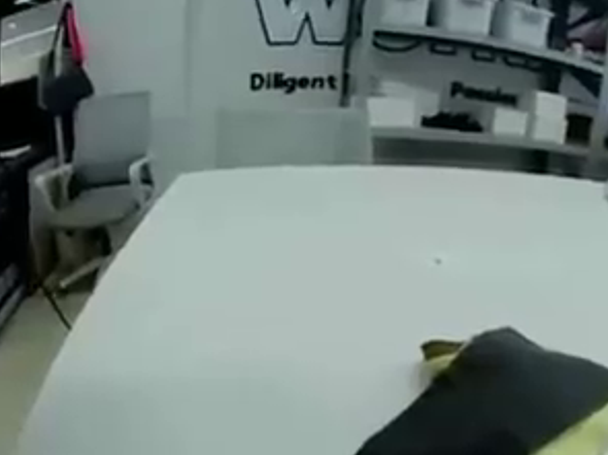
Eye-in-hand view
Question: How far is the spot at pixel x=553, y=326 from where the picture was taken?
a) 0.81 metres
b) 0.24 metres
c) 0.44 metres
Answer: c

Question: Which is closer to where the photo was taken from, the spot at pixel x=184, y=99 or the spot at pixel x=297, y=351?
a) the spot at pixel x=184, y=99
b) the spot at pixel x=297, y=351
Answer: b

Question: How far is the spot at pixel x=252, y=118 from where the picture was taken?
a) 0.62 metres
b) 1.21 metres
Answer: b

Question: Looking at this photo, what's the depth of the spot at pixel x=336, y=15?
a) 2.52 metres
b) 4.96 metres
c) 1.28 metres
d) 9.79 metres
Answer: a

